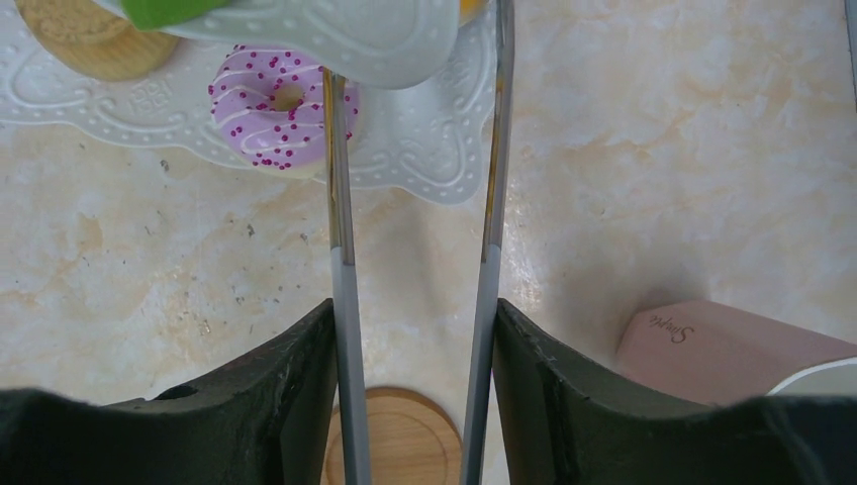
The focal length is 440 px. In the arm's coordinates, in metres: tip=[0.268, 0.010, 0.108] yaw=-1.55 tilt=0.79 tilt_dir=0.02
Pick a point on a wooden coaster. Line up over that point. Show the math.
Wooden coaster: at (414, 440)
Going straight down, the gripper lands at: (419, 269)
Error right in the picture ≈ -0.002 m
Error up in the picture ≈ -0.099 m
Picture right, in the arm's axes = (cos(yaw), sin(yaw)) = (cos(-1.55), sin(-1.55)) = (0.021, -1.000)
Picture up, in the arm's axes = (-sin(yaw), cos(yaw)) = (1.000, 0.021)
Move = error right × picture right + error up × picture up = -0.002 × (0.021, -1.000) + (-0.099) × (1.000, 0.021) = (-0.099, 0.000) m
Goal = tip + move = (0.268, 0.010) + (-0.099, 0.000) = (0.169, 0.010) m
Length of the move = √((-0.099)² + 0.000²) = 0.099 m
Lined up to begin with (within 0.02 m)? 0.099 ≥ 0.02, so no
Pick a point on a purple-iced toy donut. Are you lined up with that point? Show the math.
Purple-iced toy donut: at (269, 123)
Going straight down, the gripper lands at: (419, 269)
Error right in the picture ≈ -0.064 m
Error up in the picture ≈ 0.068 m
Picture right, in the arm's axes = (cos(yaw), sin(yaw)) = (cos(-1.55), sin(-1.55)) = (0.021, -1.000)
Picture up, in the arm's axes = (-sin(yaw), cos(yaw)) = (1.000, 0.021)
Move = error right × picture right + error up × picture up = -0.064 × (0.021, -1.000) + 0.068 × (1.000, 0.021) = (0.067, 0.065) m
Goal = tip + move = (0.268, 0.010) + (0.067, 0.065) = (0.335, 0.075) m
Length of the move = √(0.067² + 0.065²) = 0.093 m
Lined up (within 0.02 m)? 0.093 ≥ 0.02, so no
